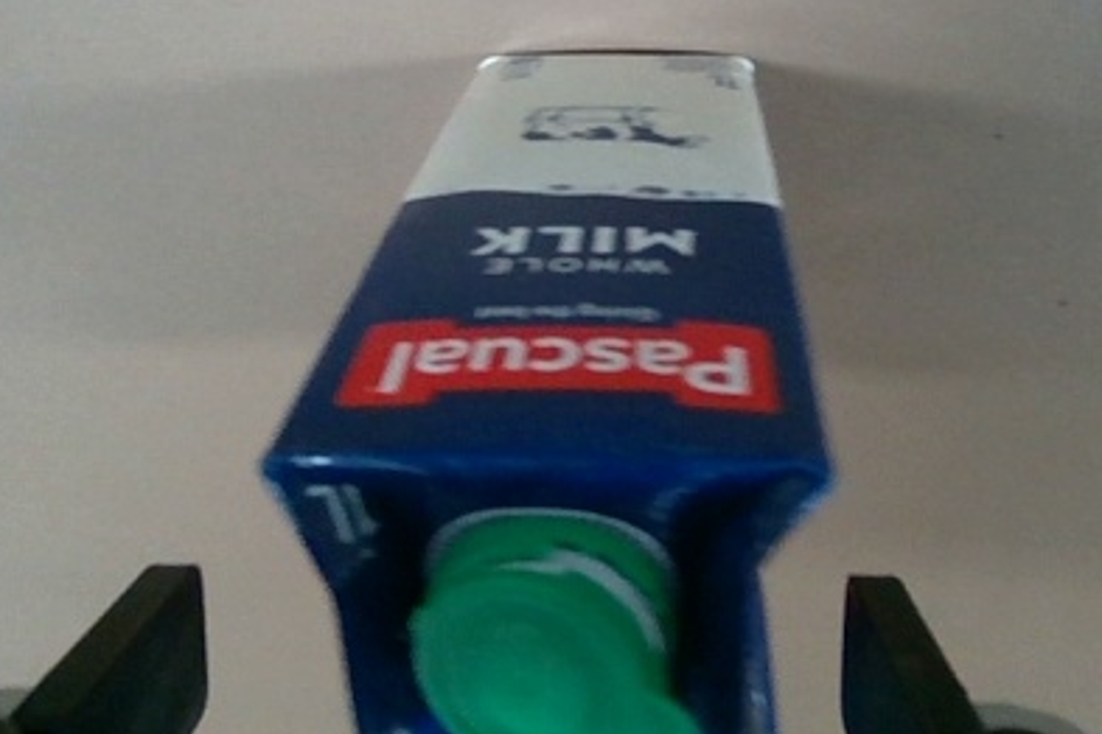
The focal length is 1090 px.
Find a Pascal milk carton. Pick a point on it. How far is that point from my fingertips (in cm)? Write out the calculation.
Where the fingertips would meet: at (526, 635), depth ≈ 16.4 cm
Pascal milk carton: at (573, 379), depth ≈ 14.0 cm
Forward = object depth - fingertip depth = 14.0 - 16.4 = -2.4 cm
Right of the fingertips ≈ 0.8 cm
Down from the fingertips ≈ -4.2 cm
Distance = sqrt(forward^2 + right^2 + down^2) = sqrt((-2.4)^2 + 0.8^2 + (-4.2)^2) = 4.9 cm
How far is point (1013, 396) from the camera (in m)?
0.33
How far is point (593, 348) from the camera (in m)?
0.15
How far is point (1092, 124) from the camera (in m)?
0.30
